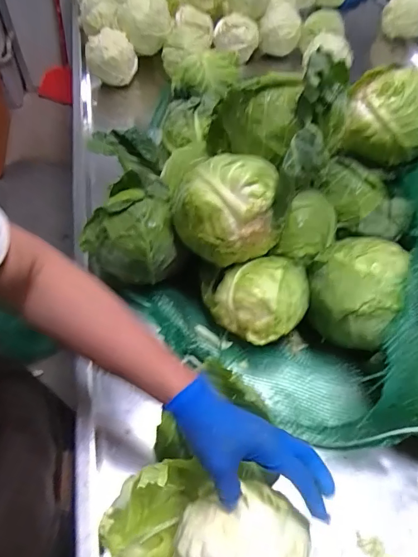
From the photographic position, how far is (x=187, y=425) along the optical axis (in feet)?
1.23

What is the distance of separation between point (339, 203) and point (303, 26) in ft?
2.27

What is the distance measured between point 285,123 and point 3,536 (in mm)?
555

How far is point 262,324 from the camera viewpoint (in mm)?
550

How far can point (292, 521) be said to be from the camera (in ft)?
1.27

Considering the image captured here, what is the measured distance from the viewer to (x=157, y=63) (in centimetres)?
109.5

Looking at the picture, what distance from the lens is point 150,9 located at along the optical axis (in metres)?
0.94

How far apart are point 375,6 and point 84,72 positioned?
0.98 m

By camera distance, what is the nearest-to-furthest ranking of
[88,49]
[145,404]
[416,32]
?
[145,404]
[88,49]
[416,32]

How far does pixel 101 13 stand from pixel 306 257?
0.90 meters

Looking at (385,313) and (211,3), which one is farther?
(211,3)

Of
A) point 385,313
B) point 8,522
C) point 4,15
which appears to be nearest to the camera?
point 8,522

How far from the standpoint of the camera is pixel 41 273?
38.2cm

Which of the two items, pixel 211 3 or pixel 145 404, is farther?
pixel 211 3

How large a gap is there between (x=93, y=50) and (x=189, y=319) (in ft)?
2.37

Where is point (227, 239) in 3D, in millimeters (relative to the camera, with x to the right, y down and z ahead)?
(24, -52, 531)

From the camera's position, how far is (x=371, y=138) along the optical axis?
638 millimetres

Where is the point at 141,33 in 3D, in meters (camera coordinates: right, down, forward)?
(-0.161, -0.584, 0.964)

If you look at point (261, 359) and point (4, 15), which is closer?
point (261, 359)

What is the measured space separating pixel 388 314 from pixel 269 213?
0.669 feet

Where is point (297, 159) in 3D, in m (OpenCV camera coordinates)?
(0.111, -0.150, 0.510)

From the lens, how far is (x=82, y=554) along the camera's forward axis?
17.24 inches

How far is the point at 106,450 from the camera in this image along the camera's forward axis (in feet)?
1.77
